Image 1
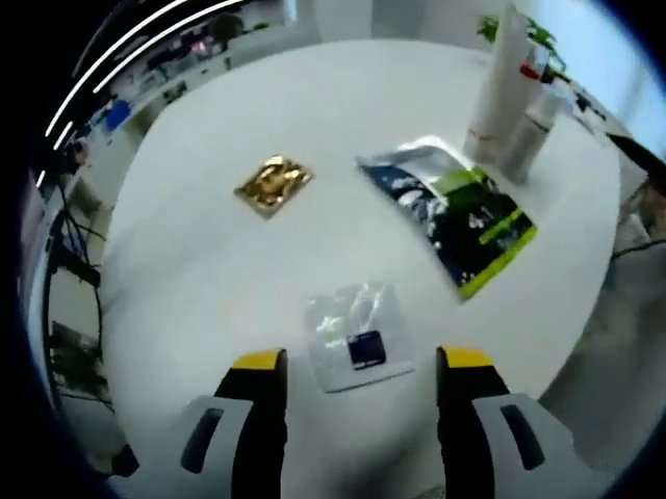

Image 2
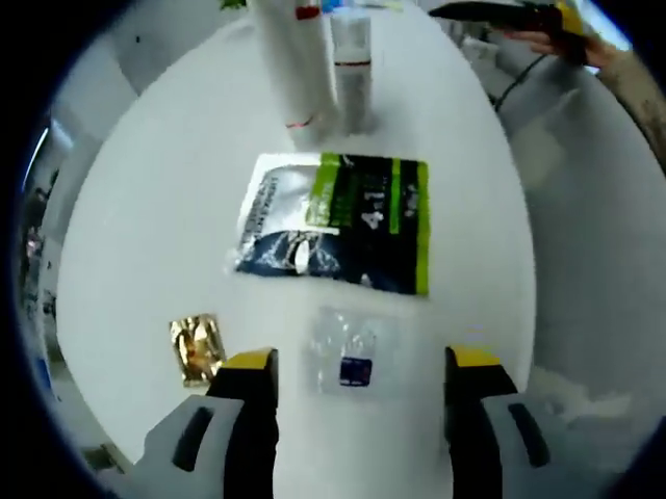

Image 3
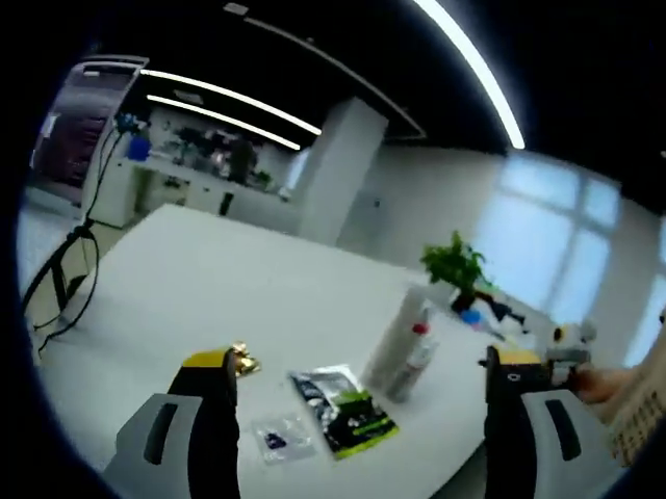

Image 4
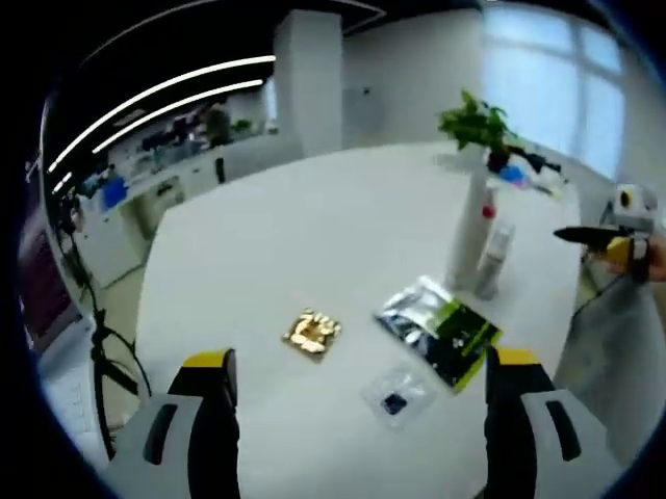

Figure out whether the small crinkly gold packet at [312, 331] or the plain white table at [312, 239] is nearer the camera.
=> small crinkly gold packet
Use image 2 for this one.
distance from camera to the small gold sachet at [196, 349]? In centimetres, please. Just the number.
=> 14.3
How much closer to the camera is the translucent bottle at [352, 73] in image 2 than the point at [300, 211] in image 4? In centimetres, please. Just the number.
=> 42.9
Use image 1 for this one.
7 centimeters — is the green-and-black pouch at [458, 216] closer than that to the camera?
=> No.
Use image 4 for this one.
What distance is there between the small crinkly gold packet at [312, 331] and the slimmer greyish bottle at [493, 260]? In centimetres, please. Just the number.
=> 26.2
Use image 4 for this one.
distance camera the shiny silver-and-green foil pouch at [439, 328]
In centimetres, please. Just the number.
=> 26.8
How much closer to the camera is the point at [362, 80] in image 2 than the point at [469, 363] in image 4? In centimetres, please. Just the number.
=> 9.1
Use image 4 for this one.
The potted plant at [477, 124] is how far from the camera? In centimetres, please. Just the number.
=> 75.3
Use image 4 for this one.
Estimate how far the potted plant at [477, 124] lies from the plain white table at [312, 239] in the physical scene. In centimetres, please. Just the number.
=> 90.4
